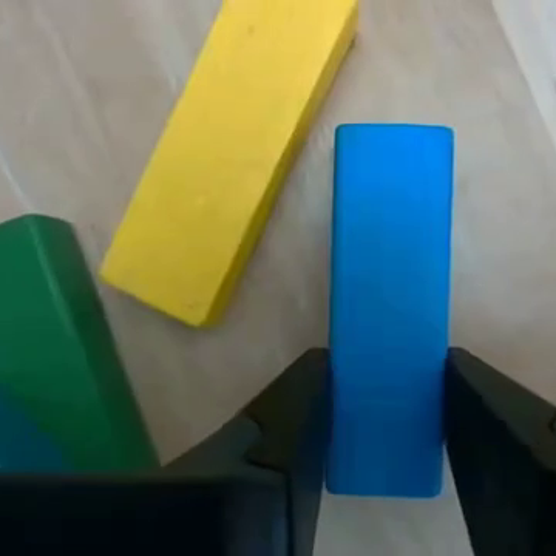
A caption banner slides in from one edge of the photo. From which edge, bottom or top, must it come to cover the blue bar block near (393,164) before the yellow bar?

Bottom

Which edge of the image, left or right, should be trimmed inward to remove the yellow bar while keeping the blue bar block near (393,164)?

Left

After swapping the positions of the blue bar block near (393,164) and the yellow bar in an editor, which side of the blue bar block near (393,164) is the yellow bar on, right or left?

Right

